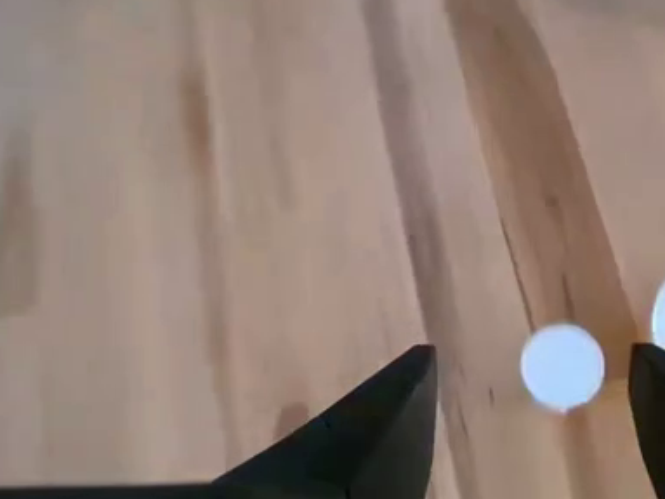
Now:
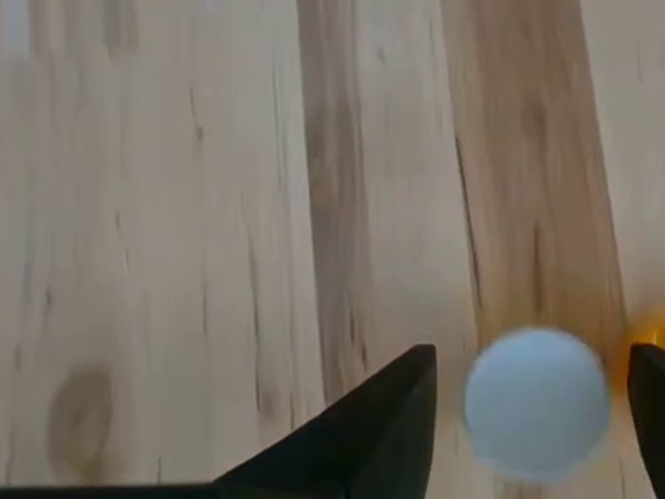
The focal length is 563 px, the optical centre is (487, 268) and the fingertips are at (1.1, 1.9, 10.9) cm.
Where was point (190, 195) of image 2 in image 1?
[340, 284]
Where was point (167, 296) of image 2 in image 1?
[332, 347]
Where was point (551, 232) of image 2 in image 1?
[573, 276]
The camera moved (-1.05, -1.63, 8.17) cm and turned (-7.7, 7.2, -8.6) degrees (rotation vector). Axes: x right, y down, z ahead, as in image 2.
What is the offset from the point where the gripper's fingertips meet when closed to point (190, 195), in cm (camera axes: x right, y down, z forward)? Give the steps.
Match in image 1: (340, 284)
Lens distortion: small
With the camera's turn undone = (340, 284) rotated by (7.7, -7.2, 8.6) degrees = (265, 178)
Shift in x = 265 - 190 = 75 px
Pixels from centre = 265 - 487 = -222 px
Depth = (focal length · move right - pixels from centre · move ahead) / shift = (563 · (-1.05) - (-222) · 8.17) / 75 = (-591.15 - (-1813.74)) / 75 = 1222.59 / 75 = 16.3 cm
Right of the camera = (x - centre x) · depth / focal length = (190 - 487) · 16.3 / 563 = -8.6 cm
Down from the camera = (y - centre y) · depth / focal length = (195 - 268) · 16.3 / 563 = -2.1 cm
Offset = (right, down, depth) - fingertips = (-8.6, -2.1, 16.3) - (1.1, 1.9, 10.9) = (-9.7, -4.0, 5.4) cm
Between the fingers? no
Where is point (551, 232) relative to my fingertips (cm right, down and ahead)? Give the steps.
Match in image 1: (573, 276)
Lens distortion: small
With the camera's turn undone = (573, 276) rotated by (7.7, -7.2, 8.6) degrees = (506, 208)
Shift in x = 506 - 551 = -45 px
Pixels from centre = 506 - 487 = 19 px
Depth = (focal length · move right - pixels from centre · move ahead) / shift = (563 · (-1.05) - 19 · 8.17) / (-45) = (-591.15 - 155.23) / (-45) = -746.38 / (-45) = 16.6 cm
Right of the camera = (x - centre x) · depth / focal length = (551 - 487) · 16.6 / 563 = 1.9 cm
Down from the camera = (y - centre y) · depth / focal length = (232 - 268) · 16.6 / 563 = -1.1 cm
Offset = (right, down, depth) - fingertips = (1.9, -1.1, 16.6) - (1.1, 1.9, 10.9) = (0.8, -3.0, 5.7) cm
Between the fingers? no
